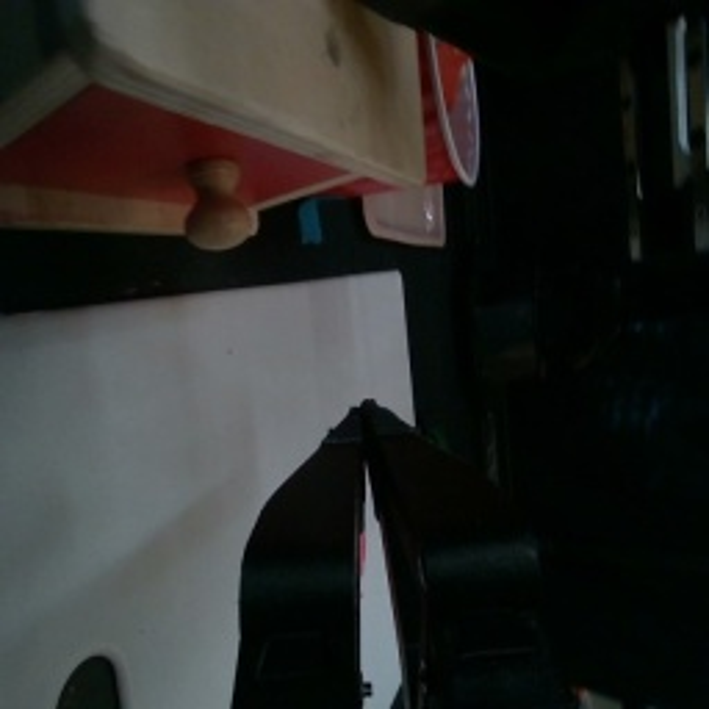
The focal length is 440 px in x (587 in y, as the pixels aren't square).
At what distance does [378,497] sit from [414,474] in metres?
0.030

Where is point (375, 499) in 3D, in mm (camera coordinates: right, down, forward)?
(6, 31, 126)

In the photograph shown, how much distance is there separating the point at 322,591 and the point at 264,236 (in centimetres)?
17.5

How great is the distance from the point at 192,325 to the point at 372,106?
0.098m

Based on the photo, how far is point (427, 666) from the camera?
0.080 metres

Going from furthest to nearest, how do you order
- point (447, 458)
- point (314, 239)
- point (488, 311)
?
point (488, 311) → point (314, 239) → point (447, 458)

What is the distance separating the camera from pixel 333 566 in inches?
2.84

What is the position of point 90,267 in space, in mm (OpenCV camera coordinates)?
(-89, -22, 144)

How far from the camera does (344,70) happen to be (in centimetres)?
11.8

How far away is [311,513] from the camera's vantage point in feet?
0.274

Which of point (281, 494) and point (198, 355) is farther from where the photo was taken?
point (198, 355)

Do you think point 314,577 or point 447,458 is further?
point 447,458

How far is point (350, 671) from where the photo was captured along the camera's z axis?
68 millimetres

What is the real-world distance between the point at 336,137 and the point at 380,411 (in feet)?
0.197

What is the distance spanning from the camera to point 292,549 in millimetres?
74

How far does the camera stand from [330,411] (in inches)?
10.20

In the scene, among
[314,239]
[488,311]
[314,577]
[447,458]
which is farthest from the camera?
[488,311]

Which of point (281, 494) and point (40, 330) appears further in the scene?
point (40, 330)

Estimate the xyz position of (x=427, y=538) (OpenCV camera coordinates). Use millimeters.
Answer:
(13, 24, 75)

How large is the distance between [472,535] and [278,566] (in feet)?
0.109

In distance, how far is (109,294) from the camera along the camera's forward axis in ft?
0.496

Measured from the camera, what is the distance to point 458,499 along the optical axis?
84mm
